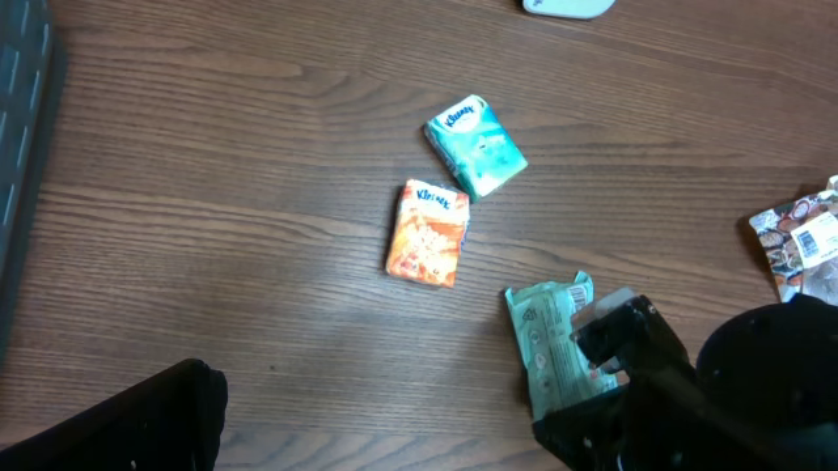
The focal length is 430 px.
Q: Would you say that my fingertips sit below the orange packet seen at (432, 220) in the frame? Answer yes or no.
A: Yes.
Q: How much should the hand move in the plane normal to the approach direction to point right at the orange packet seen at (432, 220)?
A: 0.9 centimetres to the right, then 5.7 centimetres down.
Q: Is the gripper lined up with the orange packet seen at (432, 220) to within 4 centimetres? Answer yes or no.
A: No.
